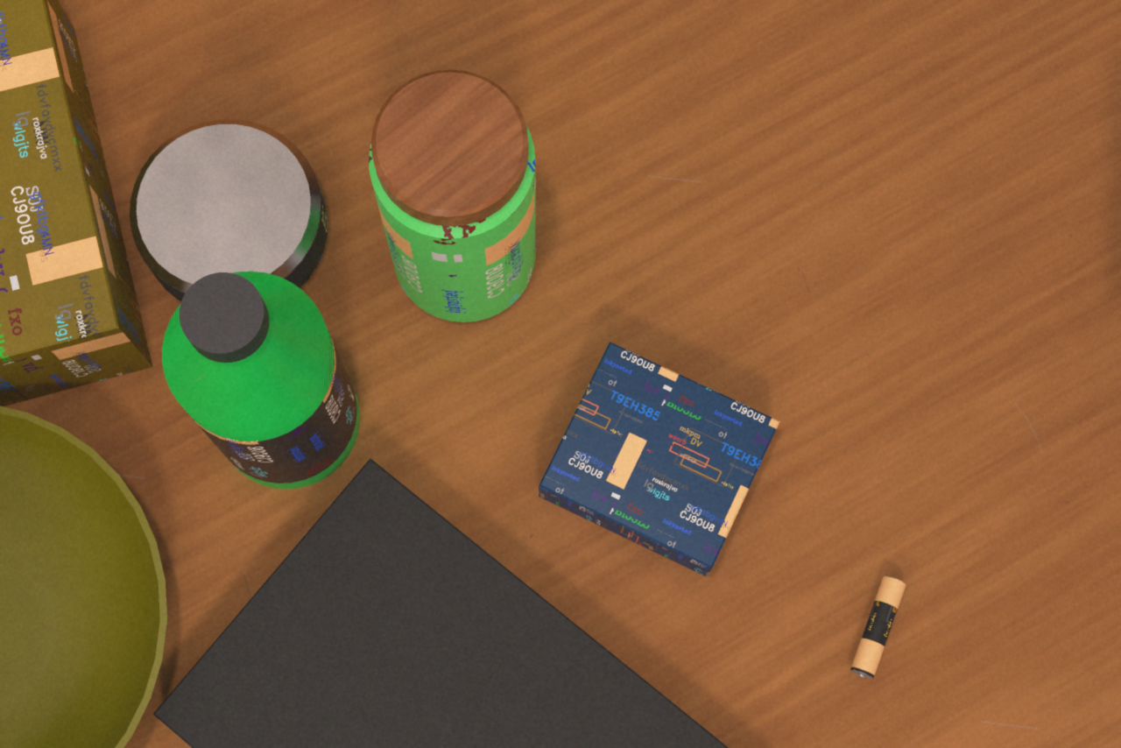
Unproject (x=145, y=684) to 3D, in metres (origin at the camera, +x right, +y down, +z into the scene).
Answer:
(-0.171, 0.128, 0.714)

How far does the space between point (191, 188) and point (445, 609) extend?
218mm

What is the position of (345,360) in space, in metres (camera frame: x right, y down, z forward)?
(-0.098, -0.006, 0.787)

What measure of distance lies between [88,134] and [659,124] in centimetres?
26.2

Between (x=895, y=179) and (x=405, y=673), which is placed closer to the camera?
(x=405, y=673)

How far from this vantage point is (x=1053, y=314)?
796 millimetres

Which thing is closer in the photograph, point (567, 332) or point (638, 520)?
point (638, 520)

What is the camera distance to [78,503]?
0.753m

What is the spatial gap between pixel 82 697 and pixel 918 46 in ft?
1.592

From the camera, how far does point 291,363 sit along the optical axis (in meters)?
0.645

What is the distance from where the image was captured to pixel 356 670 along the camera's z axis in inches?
28.69

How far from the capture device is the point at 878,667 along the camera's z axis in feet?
2.480

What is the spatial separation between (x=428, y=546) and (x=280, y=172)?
17.9 centimetres

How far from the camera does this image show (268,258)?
762mm

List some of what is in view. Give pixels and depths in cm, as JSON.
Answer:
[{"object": "can", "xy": [228, 206], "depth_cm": 76.7}, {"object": "battery", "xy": [877, 627], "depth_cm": 75.0}]

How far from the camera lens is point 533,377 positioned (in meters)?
0.786

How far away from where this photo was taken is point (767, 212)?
0.807 m
